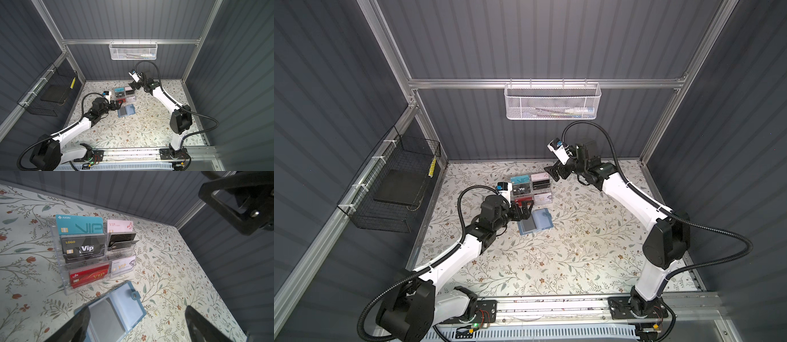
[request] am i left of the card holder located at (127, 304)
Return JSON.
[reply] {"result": false}
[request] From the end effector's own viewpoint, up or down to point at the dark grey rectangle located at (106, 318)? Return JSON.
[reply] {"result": "down"}
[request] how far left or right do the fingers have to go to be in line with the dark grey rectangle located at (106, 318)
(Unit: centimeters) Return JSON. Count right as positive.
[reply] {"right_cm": -6.8}
